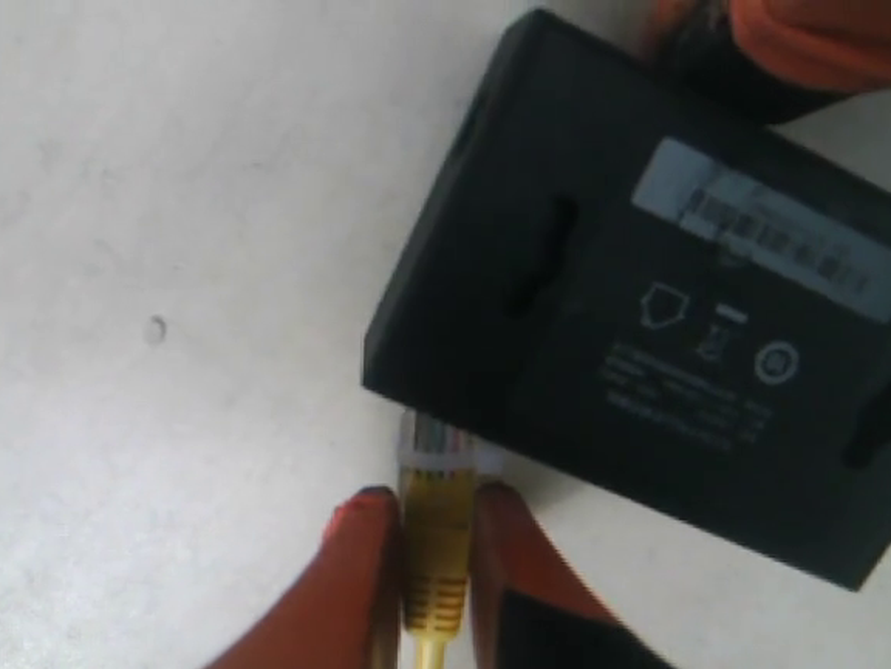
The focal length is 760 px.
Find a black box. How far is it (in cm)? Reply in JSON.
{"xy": [642, 293], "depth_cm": 9.8}
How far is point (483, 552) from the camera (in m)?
0.100
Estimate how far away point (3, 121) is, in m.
0.112
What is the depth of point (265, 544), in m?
0.132
